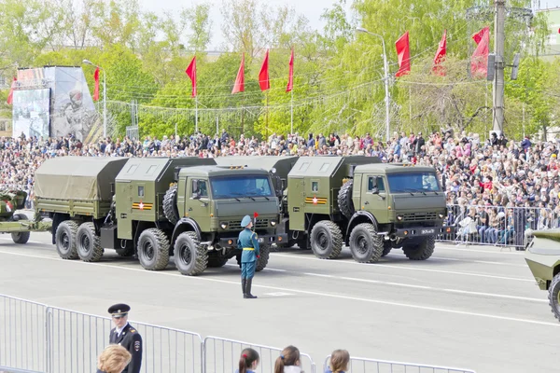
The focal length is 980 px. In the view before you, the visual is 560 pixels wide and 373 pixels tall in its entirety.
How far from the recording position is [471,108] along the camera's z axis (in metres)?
55.6

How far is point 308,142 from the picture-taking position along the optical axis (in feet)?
134

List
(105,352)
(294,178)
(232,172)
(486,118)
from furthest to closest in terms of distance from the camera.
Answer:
(486,118) → (294,178) → (232,172) → (105,352)

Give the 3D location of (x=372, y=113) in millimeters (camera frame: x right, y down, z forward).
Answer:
(5461, -4309, 57688)

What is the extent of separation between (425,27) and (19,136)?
35138 mm

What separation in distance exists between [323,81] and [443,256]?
44.5 meters

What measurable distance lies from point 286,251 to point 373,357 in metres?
15.6

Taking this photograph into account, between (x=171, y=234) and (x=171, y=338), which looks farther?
(x=171, y=234)

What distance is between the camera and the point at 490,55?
1319 inches

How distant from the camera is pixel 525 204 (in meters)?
27.2

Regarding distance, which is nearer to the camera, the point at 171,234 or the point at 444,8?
the point at 171,234

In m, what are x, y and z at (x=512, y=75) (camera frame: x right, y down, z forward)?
(8.66, -4.12, 36.50)

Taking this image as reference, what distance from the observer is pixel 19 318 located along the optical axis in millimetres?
13766

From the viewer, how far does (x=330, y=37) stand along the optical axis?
68375 mm

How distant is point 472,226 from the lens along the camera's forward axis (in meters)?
28.4

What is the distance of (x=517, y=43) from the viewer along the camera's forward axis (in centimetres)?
5319

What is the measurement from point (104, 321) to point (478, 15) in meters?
27.6

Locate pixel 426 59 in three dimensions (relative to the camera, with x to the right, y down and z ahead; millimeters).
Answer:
(8339, -7273, 56000)

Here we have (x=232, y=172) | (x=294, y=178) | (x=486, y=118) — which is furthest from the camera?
(x=486, y=118)

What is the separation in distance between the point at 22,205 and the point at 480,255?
14552 millimetres

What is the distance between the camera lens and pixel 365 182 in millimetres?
24453

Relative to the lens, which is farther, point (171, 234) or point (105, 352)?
point (171, 234)

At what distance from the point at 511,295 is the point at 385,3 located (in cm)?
4119
